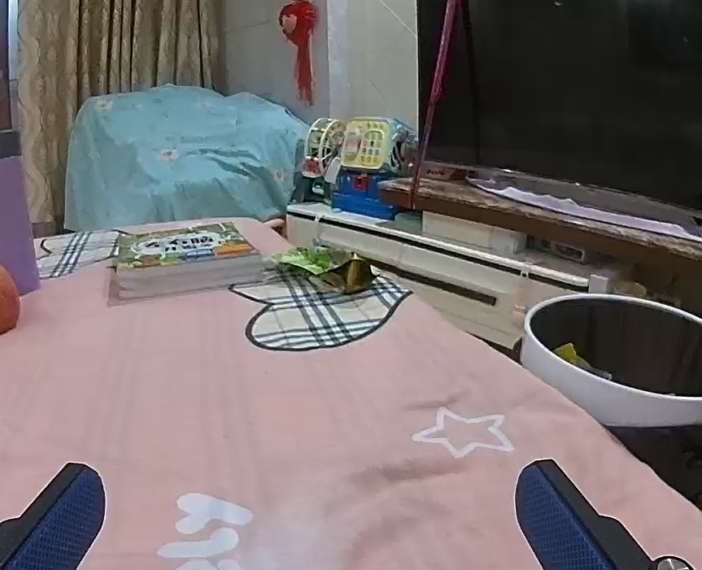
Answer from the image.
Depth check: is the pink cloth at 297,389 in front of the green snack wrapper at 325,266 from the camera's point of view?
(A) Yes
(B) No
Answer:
(A) Yes
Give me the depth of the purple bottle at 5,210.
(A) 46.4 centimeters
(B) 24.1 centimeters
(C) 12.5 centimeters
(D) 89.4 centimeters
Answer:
(A) 46.4 centimeters
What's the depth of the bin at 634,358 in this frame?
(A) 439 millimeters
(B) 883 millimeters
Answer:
(A) 439 millimeters
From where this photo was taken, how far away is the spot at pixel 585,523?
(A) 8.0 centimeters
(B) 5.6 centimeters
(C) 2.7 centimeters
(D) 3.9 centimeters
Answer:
(A) 8.0 centimeters
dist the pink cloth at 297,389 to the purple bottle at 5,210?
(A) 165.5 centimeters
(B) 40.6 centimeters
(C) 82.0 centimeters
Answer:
(B) 40.6 centimeters
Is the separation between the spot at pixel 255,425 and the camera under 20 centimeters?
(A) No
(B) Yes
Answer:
(A) No
